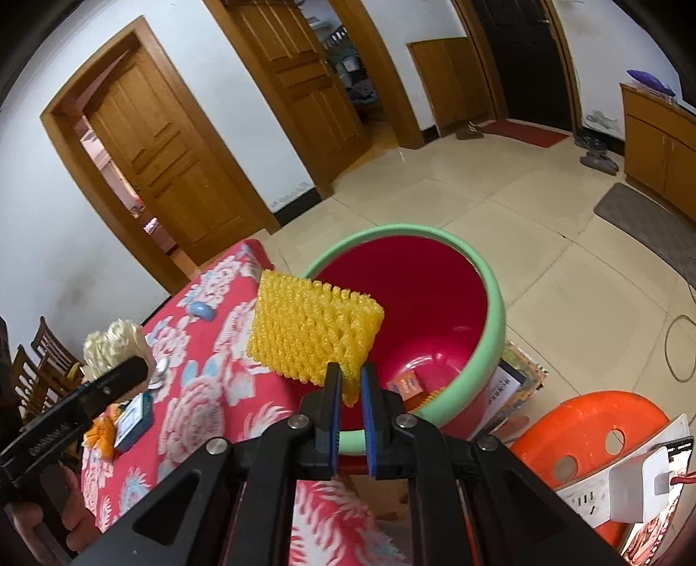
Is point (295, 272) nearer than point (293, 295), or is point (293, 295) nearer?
point (293, 295)

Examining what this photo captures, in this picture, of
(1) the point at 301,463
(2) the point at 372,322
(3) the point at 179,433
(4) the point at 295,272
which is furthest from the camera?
(4) the point at 295,272

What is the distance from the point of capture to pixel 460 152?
61.24 inches

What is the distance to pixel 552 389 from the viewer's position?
1.698 feet

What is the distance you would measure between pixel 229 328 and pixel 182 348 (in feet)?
0.315

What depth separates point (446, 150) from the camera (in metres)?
1.653

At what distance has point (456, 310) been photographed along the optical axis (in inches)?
13.38

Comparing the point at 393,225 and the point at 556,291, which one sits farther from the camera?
the point at 556,291

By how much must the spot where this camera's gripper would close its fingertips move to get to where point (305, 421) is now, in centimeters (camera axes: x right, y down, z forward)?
(-1.5, 0.1, -5.1)

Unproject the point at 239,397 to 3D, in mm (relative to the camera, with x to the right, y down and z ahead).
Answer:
(-97, 84, 211)

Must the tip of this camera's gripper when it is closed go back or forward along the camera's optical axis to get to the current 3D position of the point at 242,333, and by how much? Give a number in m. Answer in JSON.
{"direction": "forward", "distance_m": 0.138}

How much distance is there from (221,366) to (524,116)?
283.5 cm

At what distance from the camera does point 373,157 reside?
2.072 meters

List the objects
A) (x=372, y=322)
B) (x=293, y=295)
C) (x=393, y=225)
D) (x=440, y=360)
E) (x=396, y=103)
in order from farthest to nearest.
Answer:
(x=396, y=103), (x=440, y=360), (x=393, y=225), (x=293, y=295), (x=372, y=322)

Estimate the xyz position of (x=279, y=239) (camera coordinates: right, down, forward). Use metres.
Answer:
(-0.461, -0.415, 1.695)

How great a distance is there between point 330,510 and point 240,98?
1.856 meters

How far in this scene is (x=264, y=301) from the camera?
0.149 metres

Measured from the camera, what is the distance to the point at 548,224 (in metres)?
0.856

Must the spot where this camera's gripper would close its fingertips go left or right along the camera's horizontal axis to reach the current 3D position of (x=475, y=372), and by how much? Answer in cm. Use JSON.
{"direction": "right", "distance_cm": 8.1}

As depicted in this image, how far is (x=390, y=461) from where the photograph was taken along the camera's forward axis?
66 mm

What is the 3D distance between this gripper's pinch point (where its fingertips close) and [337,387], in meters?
0.029

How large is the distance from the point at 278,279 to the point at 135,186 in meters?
2.348

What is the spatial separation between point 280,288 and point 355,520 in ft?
0.494

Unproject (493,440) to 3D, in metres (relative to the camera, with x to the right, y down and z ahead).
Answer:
(0.044, 0.042, 0.065)

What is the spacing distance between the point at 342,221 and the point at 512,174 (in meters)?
1.040

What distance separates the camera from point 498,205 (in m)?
1.053

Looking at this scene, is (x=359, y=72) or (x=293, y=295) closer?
(x=293, y=295)
